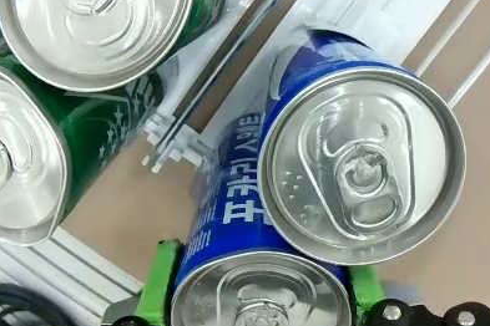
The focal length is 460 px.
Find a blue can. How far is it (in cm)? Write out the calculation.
Location: (362, 174)
Opposite edges: (340, 262), (381, 59)
Span in the image = √((381 - 340)² + (262 - 59)²) = 207 px
Real span ≈ 5.0 cm
Depth = focal length · real span / span in the image = 460 · 5.0 / 207 = 11.1 cm
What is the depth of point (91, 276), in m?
0.437
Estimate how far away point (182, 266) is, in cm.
11.2
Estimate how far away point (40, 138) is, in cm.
9.8
